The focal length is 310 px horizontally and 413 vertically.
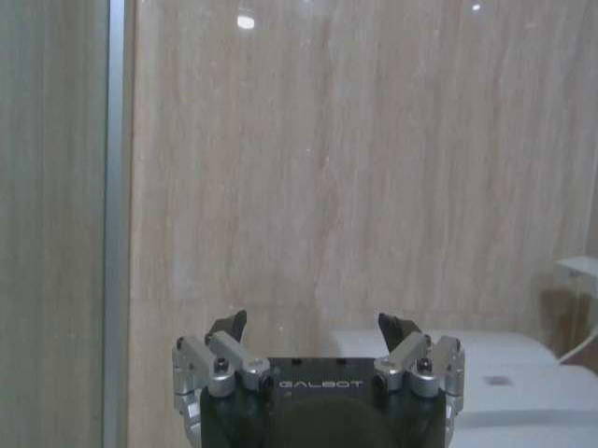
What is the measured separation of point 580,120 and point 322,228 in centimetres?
67.1

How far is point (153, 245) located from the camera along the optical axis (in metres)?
0.531

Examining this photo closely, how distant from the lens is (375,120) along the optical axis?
2.036 feet

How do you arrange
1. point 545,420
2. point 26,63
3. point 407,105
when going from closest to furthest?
1. point 545,420
2. point 26,63
3. point 407,105

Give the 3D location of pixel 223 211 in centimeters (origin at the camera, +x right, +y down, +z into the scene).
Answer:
(-14.5, -2.5, 55.7)

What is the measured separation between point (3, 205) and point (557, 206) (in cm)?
112.3

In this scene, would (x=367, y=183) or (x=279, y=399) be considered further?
(x=367, y=183)

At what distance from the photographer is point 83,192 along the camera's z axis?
1.581ft

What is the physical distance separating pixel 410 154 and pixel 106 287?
0.608 m

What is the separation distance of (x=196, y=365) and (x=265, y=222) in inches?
17.43

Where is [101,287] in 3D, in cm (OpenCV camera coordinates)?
(-32.8, 7.0, 49.1)

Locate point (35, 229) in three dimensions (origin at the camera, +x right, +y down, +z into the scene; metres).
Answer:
(-0.449, -0.001, 0.506)

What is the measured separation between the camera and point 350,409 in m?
0.105

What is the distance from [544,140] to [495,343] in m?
0.410

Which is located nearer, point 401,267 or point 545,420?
point 545,420

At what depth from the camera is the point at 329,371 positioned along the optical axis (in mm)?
130

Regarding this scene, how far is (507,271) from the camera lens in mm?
694

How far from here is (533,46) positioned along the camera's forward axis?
691 millimetres

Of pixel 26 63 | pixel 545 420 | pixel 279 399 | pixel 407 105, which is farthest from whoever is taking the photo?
pixel 407 105

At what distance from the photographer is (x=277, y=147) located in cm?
57.8

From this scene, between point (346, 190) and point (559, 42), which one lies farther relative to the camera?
point (559, 42)

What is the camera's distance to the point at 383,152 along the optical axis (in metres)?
0.626

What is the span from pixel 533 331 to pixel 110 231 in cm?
91.3
